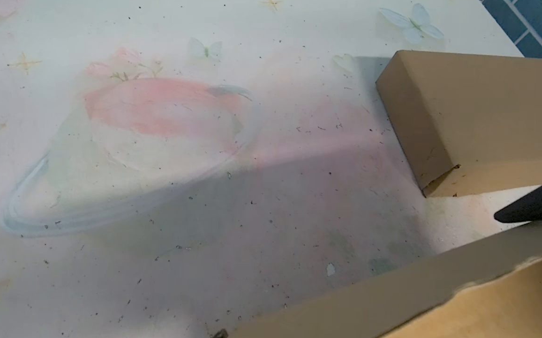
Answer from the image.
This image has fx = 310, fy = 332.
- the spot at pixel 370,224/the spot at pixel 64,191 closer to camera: the spot at pixel 64,191
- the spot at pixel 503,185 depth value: 42 centimeters
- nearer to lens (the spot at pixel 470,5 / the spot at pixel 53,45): the spot at pixel 53,45
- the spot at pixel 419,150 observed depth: 40 centimeters
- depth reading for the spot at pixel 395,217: 36 centimeters
